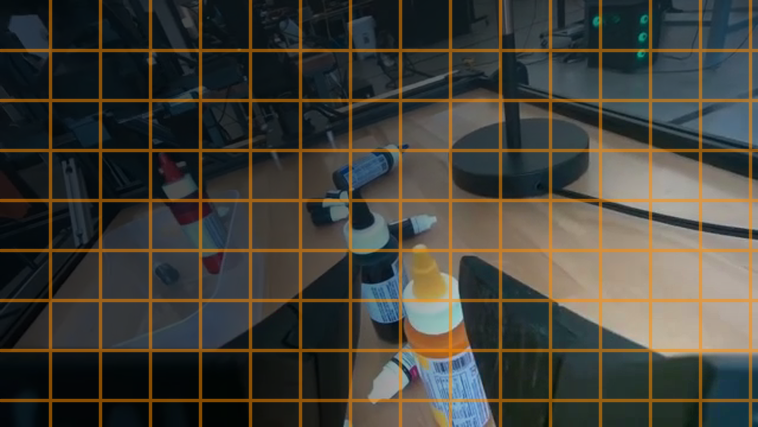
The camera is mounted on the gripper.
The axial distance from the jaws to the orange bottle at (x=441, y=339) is 4.6 cm.
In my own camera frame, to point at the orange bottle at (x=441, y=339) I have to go down.
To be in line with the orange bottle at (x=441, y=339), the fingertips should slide 1.8 cm to the right.
